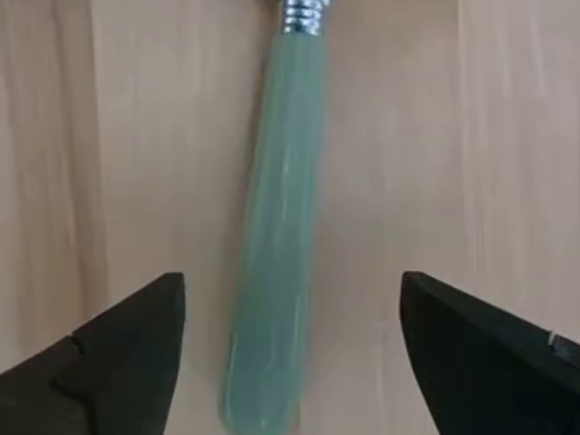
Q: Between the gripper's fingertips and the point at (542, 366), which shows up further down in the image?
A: The point at (542, 366).
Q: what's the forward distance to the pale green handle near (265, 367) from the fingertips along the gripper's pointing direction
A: 0.009 metres.
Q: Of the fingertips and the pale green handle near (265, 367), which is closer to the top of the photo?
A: The fingertips.
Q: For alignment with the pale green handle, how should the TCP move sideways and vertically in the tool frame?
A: 0.005 metres to the left / 0.028 metres down.
